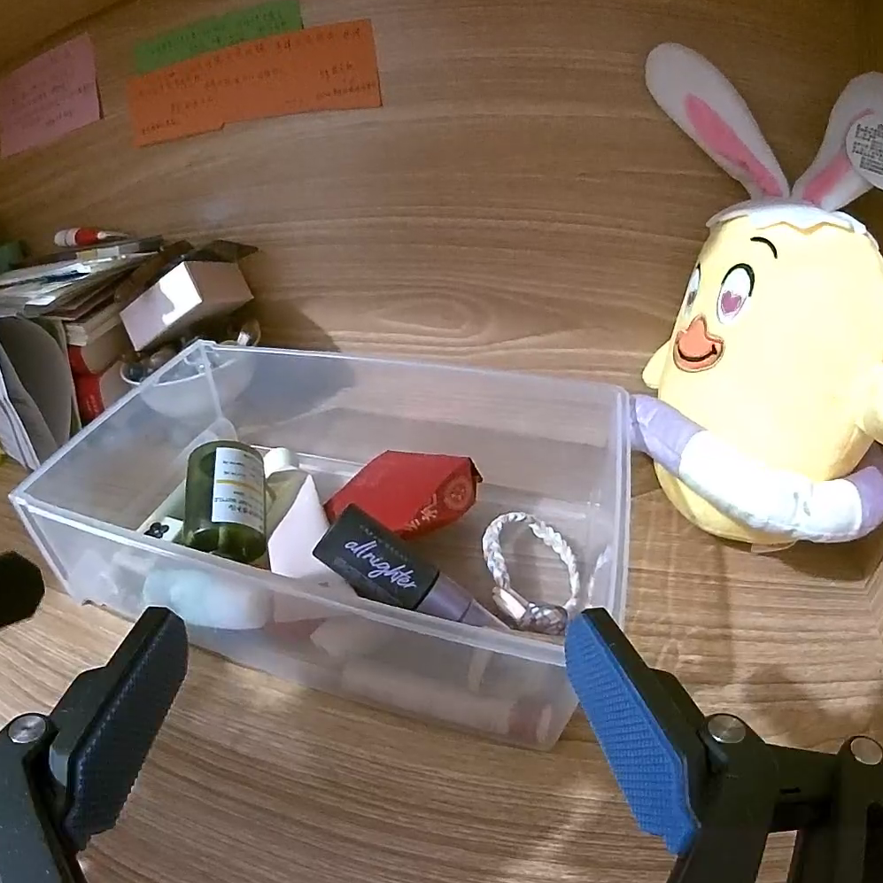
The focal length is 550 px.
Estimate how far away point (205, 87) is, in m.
0.315
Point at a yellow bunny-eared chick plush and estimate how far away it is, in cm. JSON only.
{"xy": [778, 383], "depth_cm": 18.1}
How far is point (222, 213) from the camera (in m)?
0.377
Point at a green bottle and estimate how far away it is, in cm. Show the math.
Location: (222, 471)
Endpoints: (185, 497), (265, 504)
Size in pixels = sqrt((265 - 185)^2 + (504 - 497)^2) = 80 px
Physical size ≈ 4.0 cm
Depth = focal length * physical size / size in pixels = 550 * 4.0 / 80 = 27.5 cm
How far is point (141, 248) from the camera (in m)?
0.387
